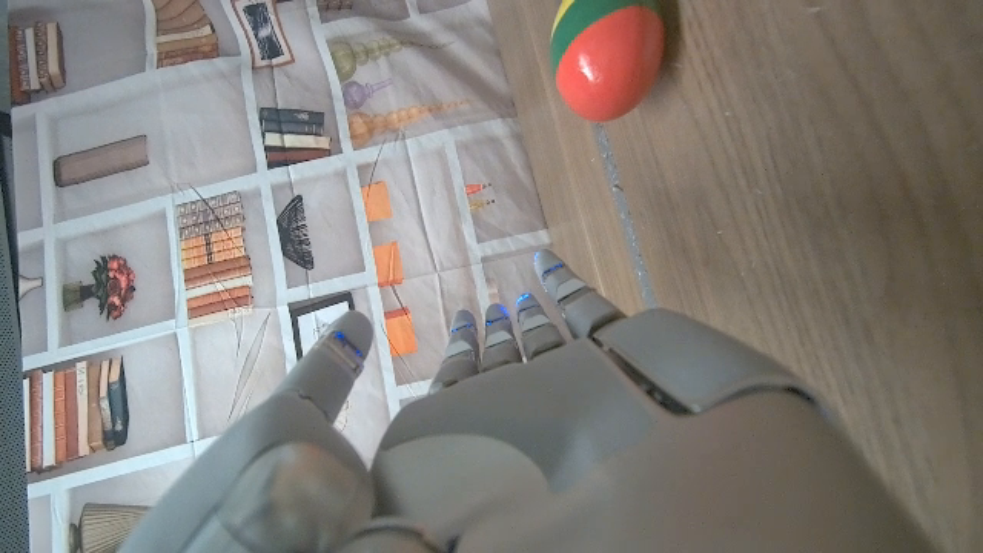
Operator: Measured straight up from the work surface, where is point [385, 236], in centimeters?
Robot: 24cm
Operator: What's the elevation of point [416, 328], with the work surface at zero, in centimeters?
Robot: 23cm
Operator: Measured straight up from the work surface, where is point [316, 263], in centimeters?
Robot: 35cm
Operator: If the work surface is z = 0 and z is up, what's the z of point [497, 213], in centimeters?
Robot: 7cm
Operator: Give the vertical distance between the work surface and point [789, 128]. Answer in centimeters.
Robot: 0cm
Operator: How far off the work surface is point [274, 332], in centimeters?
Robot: 43cm
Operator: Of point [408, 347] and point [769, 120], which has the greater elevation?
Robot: point [408, 347]
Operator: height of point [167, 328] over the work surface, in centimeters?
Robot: 59cm
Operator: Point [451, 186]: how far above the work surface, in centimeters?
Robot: 13cm
